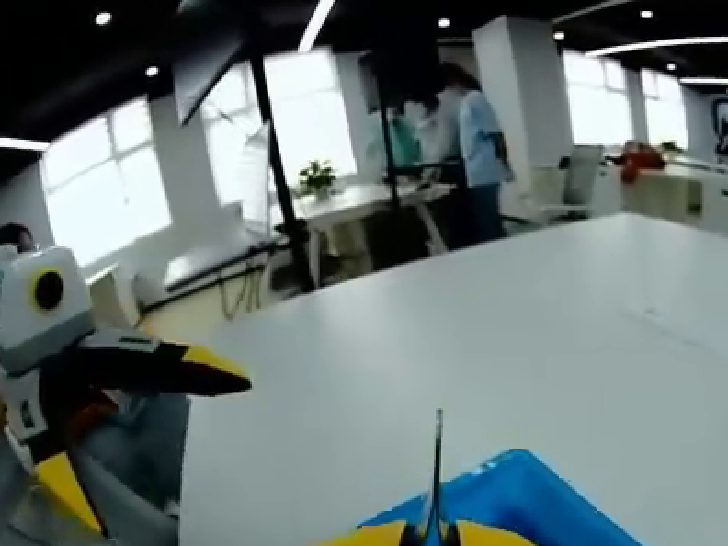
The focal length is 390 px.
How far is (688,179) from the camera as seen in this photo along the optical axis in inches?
73.30

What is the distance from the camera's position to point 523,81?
3.170 m

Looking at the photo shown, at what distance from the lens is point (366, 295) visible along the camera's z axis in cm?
68.4

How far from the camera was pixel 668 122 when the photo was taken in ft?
14.653

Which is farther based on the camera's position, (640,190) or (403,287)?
(640,190)

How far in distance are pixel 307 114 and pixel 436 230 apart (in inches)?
98.95

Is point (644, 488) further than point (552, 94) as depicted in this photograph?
No

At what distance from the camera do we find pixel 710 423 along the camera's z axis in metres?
0.212

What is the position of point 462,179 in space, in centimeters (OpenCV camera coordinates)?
(56.8, -57.3, 222.5)

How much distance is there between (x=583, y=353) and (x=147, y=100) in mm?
4554

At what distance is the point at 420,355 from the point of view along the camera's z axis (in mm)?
446

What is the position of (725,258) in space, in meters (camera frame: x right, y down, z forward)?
(0.710, -0.067, 0.527)

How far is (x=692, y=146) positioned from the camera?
4.455 meters

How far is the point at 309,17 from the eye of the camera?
3302 mm

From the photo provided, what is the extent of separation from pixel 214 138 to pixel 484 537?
4.362 meters

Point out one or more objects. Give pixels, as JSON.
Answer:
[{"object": "tweezers", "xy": [436, 480]}]

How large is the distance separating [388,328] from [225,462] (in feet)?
0.950

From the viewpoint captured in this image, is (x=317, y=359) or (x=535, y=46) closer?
(x=317, y=359)
